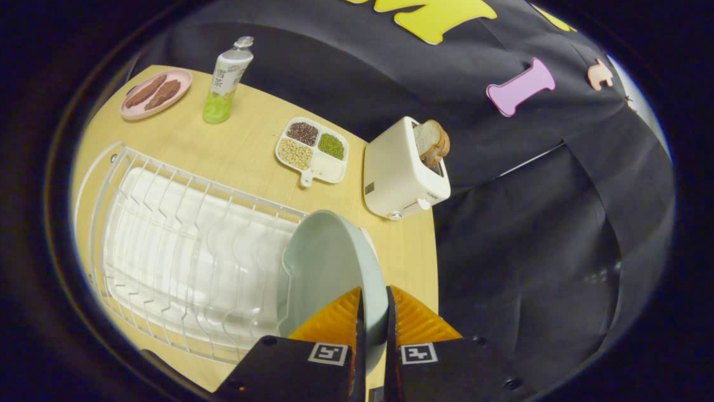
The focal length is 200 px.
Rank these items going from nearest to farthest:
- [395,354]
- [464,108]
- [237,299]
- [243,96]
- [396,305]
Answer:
[395,354], [396,305], [237,299], [243,96], [464,108]

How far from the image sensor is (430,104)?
0.525 m

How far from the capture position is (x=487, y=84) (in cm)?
41.1

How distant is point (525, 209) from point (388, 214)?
607 mm

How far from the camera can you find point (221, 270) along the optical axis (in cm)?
24.5

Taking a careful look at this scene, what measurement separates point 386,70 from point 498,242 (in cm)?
80.8

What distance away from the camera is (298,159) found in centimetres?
43.9

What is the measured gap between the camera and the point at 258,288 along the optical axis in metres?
0.270

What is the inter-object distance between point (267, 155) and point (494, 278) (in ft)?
2.896

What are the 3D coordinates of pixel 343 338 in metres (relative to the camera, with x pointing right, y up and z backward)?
(-0.009, -0.076, -0.077)

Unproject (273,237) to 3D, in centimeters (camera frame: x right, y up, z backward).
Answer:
(-14.7, -7.1, -32.9)

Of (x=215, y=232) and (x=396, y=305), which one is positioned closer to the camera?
(x=396, y=305)

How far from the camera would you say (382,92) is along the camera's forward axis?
504 mm

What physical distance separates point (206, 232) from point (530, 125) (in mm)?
993

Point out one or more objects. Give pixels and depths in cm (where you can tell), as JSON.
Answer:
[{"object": "wooden table", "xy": [250, 142], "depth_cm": 39.0}, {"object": "white wire dish rack", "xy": [174, 249]}, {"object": "pale green plate", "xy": [326, 268]}, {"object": "white toaster", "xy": [403, 174], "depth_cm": 39.5}, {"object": "bottle", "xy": [226, 81]}]

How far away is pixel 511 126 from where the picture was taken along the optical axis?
1.743ft

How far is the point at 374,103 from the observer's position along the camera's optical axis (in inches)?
21.40

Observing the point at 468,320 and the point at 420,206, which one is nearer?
the point at 420,206
